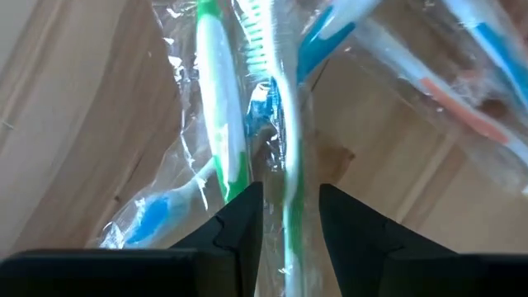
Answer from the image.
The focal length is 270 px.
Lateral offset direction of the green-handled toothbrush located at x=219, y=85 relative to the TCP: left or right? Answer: The green-handled toothbrush located at x=219, y=85? left.
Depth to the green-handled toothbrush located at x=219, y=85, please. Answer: About 0.095 m from the camera.
